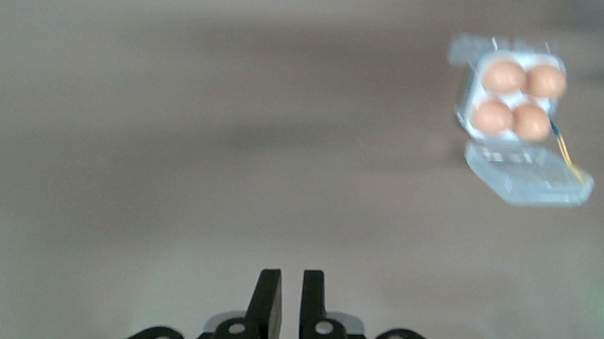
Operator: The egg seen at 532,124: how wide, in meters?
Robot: My estimate is 0.040 m.
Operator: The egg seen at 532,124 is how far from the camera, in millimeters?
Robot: It's about 478 mm away.
